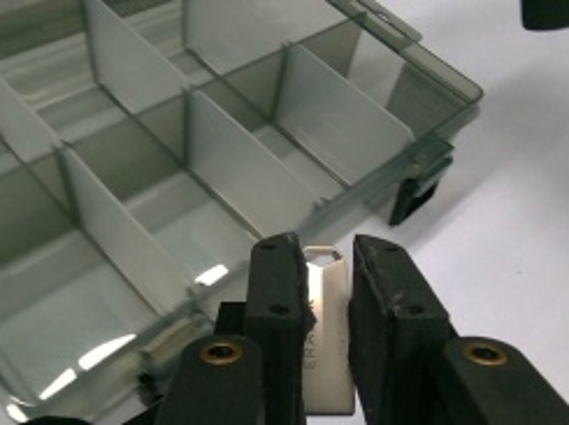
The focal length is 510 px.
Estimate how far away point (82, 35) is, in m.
0.20
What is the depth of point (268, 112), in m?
0.22
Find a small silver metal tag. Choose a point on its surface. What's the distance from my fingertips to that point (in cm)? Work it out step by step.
Where the fingertips would meet: at (337, 287), depth ≈ 11.2 cm
Small silver metal tag: at (328, 337), depth ≈ 9.5 cm
Forward = object depth - fingertip depth = 9.5 - 11.2 = -1.7 cm
Right of the fingertips ≈ -0.3 cm
Down from the fingertips ≈ 0.9 cm
Straight-line distance = √(forward² + right² + down²) = √((-1.7)² + (-0.3)² + 0.9²) = 1.9 cm
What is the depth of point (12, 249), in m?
0.16
